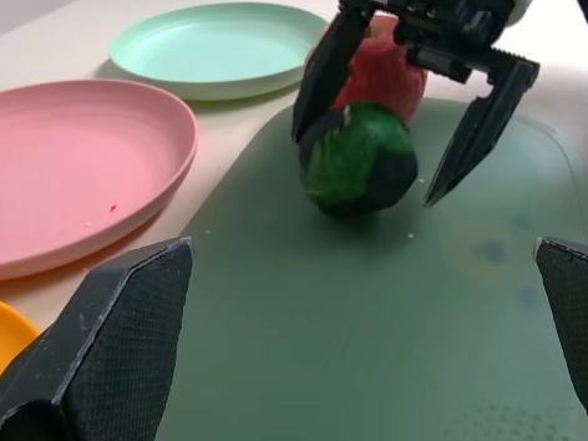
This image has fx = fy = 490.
Q1. how far apart the surface at (x=178, y=21) and the surface at (x=172, y=243)
I need it in mm. No need to be exact.
A1. ~454 millimeters

Q2. Please tell me the depth of the surface at (x=582, y=34) as seen from the camera. I need it in mm. No need to be exact.
A2. Around 451 millimeters.

Q3. Report the depth value at the surface at (x=508, y=229). I need it in mm. No need to be exact.
A3. It's roughly 239 millimeters from the lens.

Q4. Quick one: the surface at (x=172, y=243) nearer the lens than the surface at (x=365, y=213)?
A4. Yes.

Q5. Would you say the surface at (x=178, y=21) is behind the surface at (x=429, y=57), depth-wise, from the camera's view?
A5. Yes.

Q6. Let me know the depth of the surface at (x=426, y=10). I need it in mm. No need to be exact.
A6. Around 215 millimeters.

